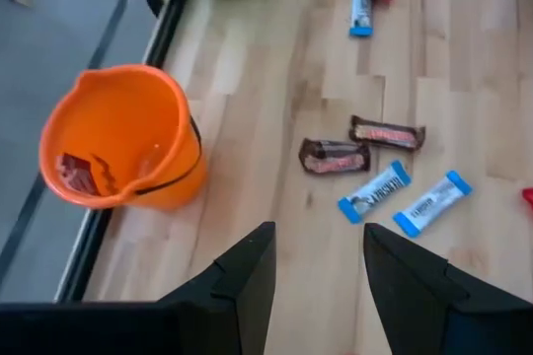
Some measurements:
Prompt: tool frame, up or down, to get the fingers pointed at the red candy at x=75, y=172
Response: down

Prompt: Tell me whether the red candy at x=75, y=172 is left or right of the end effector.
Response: left

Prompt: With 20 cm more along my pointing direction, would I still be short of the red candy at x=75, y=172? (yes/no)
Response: yes

